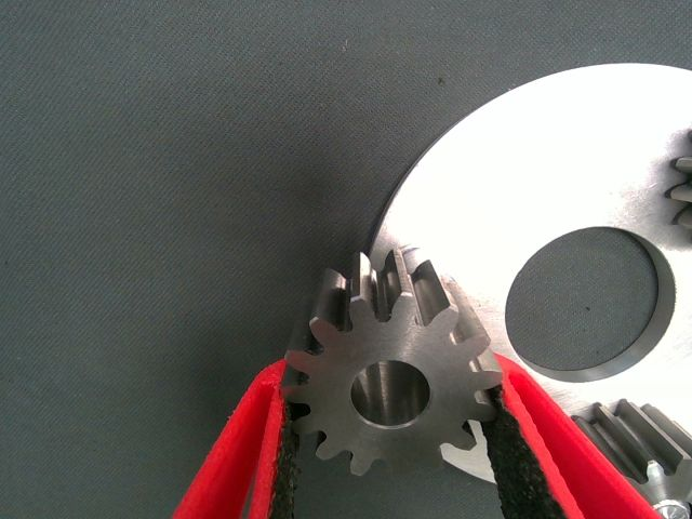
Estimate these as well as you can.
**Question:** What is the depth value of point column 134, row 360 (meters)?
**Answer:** 0.144 m

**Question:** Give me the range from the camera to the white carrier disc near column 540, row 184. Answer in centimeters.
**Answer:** 11.6 cm

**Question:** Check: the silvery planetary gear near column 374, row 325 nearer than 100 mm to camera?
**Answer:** yes

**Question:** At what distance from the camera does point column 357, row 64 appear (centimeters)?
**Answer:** 11.6 cm

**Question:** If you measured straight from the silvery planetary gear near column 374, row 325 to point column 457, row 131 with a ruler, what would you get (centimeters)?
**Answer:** 6.7 cm

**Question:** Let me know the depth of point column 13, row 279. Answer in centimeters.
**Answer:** 13.7 cm

